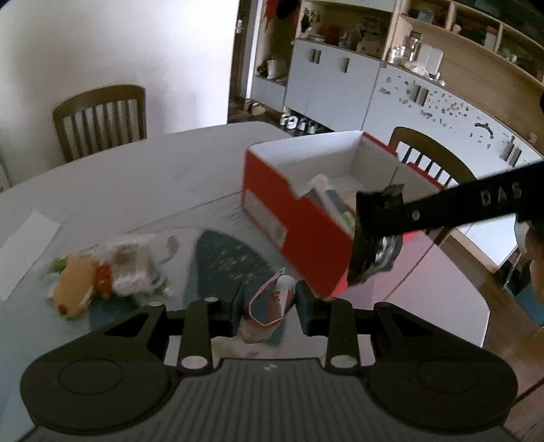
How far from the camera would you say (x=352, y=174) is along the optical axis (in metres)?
0.539

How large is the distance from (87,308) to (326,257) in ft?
0.982

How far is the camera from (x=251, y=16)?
2.272 metres

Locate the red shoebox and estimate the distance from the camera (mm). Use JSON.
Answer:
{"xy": [299, 221], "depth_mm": 299}

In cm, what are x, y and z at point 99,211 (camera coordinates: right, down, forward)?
(-29.0, -2.4, 35.9)

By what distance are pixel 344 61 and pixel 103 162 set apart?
7.073 feet

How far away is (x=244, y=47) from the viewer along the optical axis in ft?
8.495

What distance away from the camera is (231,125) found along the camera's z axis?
64.9 cm

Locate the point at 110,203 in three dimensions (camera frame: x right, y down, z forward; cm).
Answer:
(-27.8, -3.9, 37.8)

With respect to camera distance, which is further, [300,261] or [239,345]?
[300,261]

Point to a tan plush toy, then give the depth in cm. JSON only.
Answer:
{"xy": [73, 286], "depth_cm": 21.9}

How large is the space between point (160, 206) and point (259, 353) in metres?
0.277

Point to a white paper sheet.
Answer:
(24, 245)

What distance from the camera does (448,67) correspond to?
4.504ft

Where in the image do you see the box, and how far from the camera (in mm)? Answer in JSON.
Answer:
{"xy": [391, 164], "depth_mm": 446}

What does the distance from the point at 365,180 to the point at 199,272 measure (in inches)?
15.34

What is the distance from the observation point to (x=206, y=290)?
29.8 cm

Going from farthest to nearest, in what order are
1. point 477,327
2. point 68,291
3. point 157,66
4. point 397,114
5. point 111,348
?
point 397,114 → point 157,66 → point 477,327 → point 68,291 → point 111,348

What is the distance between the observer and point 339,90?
201.7 cm

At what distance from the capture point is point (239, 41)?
254.1cm

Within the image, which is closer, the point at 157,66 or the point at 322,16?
the point at 157,66
